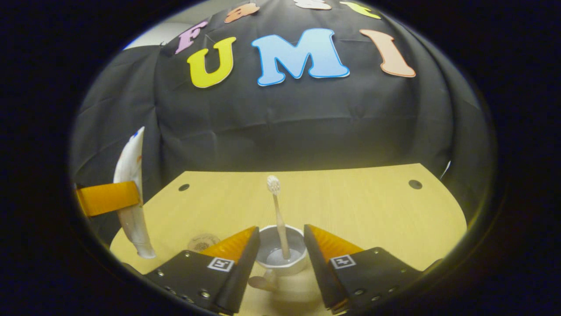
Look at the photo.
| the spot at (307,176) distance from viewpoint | 46.8cm |
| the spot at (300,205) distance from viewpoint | 33.7cm |
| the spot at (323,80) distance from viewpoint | 41.9cm |
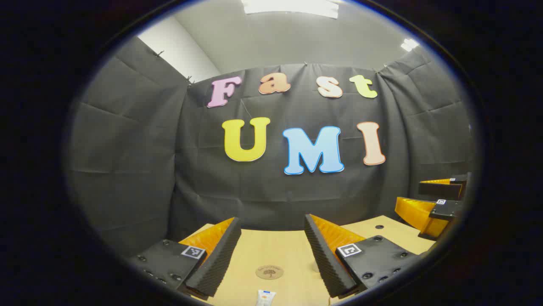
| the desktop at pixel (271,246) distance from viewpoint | 56.6cm |
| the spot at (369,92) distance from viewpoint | 93.4cm |
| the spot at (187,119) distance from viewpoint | 105.9cm |
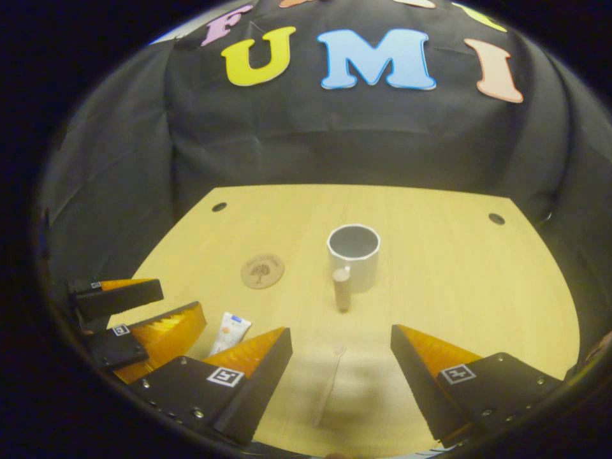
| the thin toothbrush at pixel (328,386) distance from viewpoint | 19.5cm |
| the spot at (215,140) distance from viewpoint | 76.9cm |
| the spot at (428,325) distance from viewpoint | 23.6cm |
